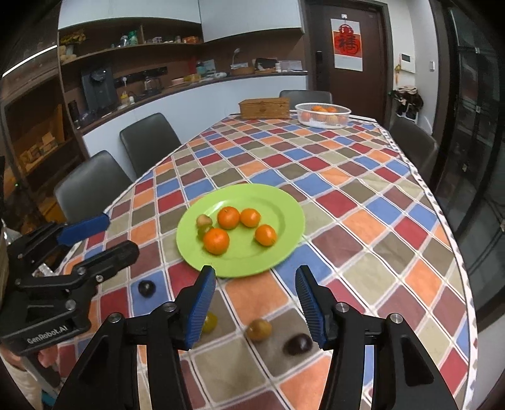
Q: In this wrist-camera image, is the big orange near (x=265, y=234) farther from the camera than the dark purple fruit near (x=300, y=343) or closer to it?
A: farther
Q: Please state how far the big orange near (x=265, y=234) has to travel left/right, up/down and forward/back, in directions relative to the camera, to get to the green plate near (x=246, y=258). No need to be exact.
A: left: 28 millimetres; down: 35 millimetres; back: 7 millimetres
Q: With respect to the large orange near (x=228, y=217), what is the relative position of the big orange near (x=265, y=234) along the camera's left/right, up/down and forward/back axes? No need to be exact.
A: right: 58 millimetres; down: 25 millimetres; back: 33 millimetres
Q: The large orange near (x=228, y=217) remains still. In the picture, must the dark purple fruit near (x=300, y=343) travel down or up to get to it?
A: up
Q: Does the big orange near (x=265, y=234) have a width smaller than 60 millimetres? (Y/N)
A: Y
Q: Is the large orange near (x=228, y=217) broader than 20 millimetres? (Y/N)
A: Y
